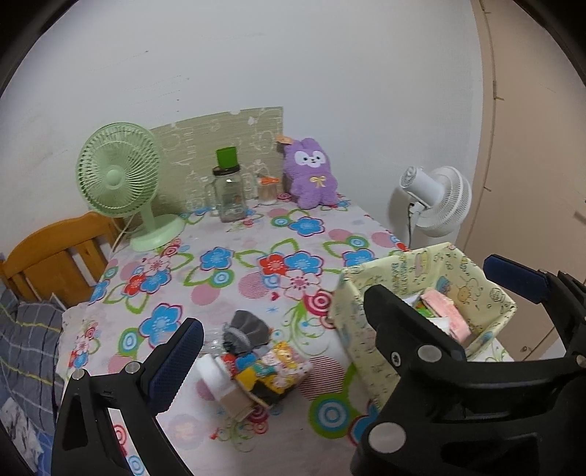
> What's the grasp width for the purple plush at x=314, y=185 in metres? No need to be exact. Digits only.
0.12
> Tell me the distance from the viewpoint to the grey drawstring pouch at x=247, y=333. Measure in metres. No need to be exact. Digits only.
0.26
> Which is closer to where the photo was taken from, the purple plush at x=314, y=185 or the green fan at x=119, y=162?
green fan
